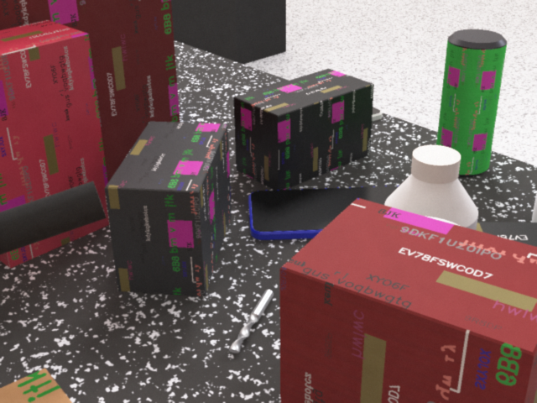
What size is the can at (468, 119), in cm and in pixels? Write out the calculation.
Physical size ≈ 13.9 cm
Opposite edges: (462, 177), (478, 29)
Size in pixels = √((478 - 462)² + (177 - 29)²) = 149 px
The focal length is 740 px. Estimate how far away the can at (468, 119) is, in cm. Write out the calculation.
Depth = focal length · physical size / size in pixels = 740 · 13.9 / 149 = 69.0 cm
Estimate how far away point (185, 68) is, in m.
1.023
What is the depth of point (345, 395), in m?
0.306
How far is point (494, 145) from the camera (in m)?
2.679
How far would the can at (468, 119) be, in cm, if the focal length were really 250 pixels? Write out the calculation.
Depth = focal length · physical size / size in pixels = 250 · 13.9 / 149 = 23.3 cm
